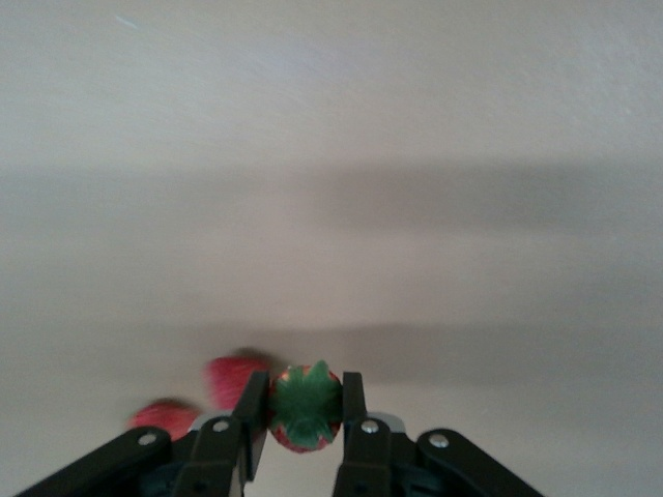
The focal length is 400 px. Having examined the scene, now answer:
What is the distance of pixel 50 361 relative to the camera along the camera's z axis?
22.1 cm

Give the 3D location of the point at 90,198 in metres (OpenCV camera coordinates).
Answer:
(-0.119, -0.025, 0.194)

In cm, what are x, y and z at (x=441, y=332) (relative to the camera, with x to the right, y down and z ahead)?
(5.4, 4.2, 20.1)

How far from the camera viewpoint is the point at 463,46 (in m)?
0.165

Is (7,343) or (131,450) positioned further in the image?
(7,343)

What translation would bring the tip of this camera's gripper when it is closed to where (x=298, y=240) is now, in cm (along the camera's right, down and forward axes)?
(-0.6, -6.4, 2.9)

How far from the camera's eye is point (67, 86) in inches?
7.07

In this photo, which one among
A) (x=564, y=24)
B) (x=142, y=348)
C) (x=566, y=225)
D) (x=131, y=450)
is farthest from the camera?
(x=142, y=348)

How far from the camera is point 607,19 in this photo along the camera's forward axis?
0.159m

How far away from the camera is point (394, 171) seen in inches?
7.14

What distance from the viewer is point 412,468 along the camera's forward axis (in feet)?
0.347

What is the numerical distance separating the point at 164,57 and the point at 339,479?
6.96 inches

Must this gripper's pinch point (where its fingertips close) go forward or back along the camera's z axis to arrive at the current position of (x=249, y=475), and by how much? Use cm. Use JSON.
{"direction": "back", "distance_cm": 3.8}

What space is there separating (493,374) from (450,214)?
0.088m

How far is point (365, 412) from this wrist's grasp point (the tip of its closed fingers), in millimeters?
42

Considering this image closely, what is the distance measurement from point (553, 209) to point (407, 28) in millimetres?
102

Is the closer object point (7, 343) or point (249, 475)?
point (249, 475)

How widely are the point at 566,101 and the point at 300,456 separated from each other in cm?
22.3

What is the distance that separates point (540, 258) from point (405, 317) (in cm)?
6.9

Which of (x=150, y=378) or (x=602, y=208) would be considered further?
(x=150, y=378)

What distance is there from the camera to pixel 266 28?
6.61 inches

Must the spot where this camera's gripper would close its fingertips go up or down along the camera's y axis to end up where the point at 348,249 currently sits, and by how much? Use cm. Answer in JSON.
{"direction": "up", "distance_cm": 6.0}

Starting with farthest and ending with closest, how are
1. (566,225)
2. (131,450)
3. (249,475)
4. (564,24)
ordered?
(566,225) > (564,24) > (249,475) > (131,450)

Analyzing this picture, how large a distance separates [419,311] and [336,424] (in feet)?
0.252

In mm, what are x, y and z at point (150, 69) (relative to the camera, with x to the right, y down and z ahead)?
(-81, -80, 175)

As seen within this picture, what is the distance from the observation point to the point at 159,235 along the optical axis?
197mm

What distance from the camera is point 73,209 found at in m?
0.196
